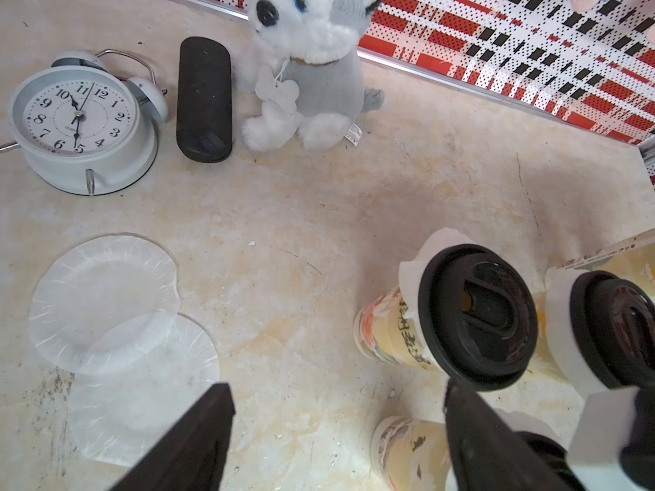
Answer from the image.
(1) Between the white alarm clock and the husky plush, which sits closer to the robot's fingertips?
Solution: The husky plush
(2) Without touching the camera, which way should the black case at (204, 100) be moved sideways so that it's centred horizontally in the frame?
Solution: Right
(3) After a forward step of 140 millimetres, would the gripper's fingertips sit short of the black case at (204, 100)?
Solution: Yes
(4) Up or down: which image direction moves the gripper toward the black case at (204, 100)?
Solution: Up
